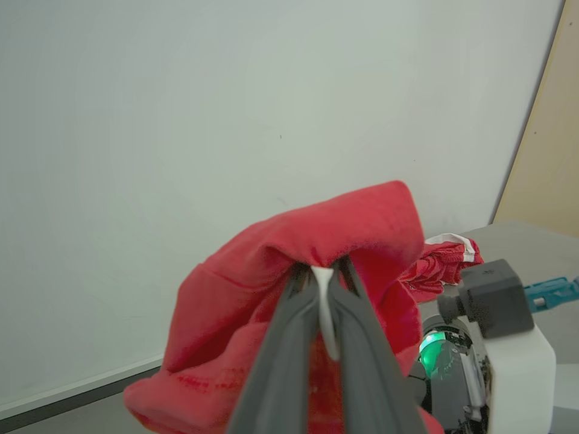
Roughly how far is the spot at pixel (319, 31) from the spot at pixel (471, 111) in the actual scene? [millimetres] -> Roughly 775 mm.
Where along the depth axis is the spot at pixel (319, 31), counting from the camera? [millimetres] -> Roughly 636 mm.
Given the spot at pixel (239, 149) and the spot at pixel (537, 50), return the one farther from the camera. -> The spot at pixel (537, 50).
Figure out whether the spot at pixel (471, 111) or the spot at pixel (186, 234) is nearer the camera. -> The spot at pixel (186, 234).
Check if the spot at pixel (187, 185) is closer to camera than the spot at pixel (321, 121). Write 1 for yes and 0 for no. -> 1
